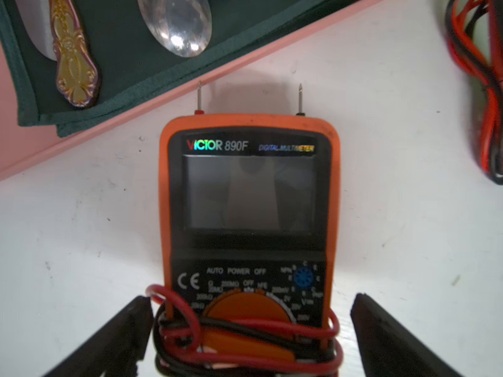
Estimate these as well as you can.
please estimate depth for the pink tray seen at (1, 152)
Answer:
136 millimeters
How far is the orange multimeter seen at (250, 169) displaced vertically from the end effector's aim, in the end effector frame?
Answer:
54 millimeters up
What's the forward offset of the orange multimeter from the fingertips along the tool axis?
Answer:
18 millimeters
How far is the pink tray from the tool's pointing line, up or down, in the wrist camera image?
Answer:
44 millimeters up
